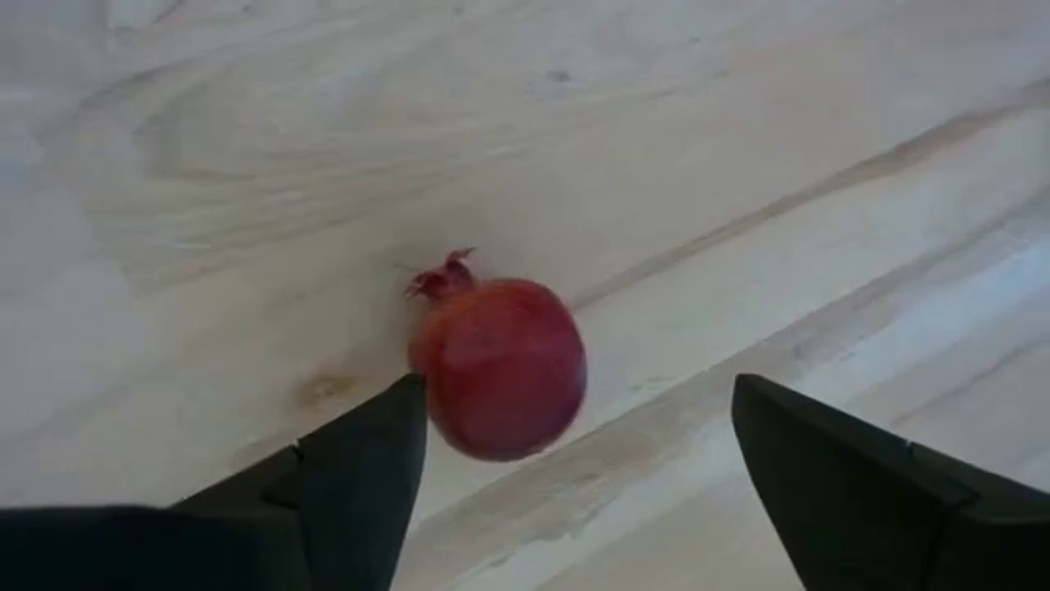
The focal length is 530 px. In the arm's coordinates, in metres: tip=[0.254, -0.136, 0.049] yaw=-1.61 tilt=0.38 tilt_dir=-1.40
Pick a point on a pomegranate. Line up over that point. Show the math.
Pomegranate: pixel (497, 345)
Where the gripper would land: (545, 363)
Error right in the picture: about -0.011 m
Error up in the picture: about 0.006 m
Picture right, in the arm's axes = (cos(yaw), sin(yaw)) = (cos(-1.61), sin(-1.61)) = (-0.039, -0.999)
Picture up, in the arm's axes = (-sin(yaw), cos(yaw)) = (0.999, -0.039)
Move = error right * picture right + error up * picture up = -0.011 * (-0.039, -0.999) + 0.006 * (0.999, -0.039) = (0.006, 0.011) m
New position = tip + move = (0.254, -0.136) + (0.006, 0.011) = (0.260, -0.125) m
Length of the move = sqrt(0.006^2 + 0.011^2) = 0.013 m
Already lined up (within 0.02 m)? 0.013 < 0.02, so yes
